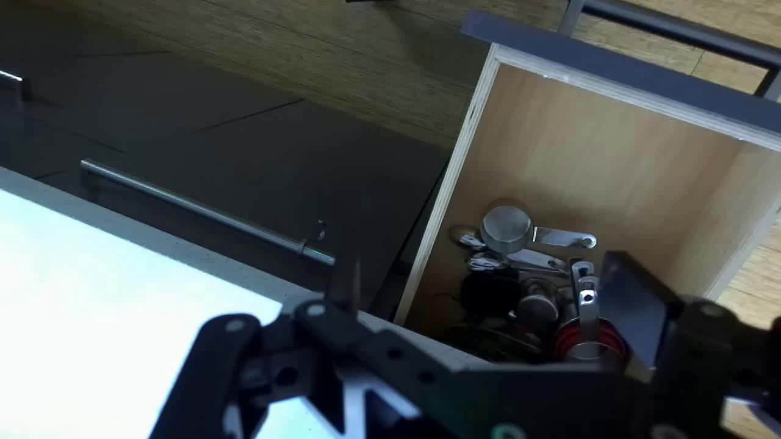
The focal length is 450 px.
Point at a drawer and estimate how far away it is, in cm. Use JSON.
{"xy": [630, 148], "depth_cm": 44.0}
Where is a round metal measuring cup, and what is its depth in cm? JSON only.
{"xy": [511, 232], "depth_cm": 47.9}
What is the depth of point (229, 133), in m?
0.80
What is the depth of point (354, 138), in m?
0.99
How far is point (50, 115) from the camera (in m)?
0.66
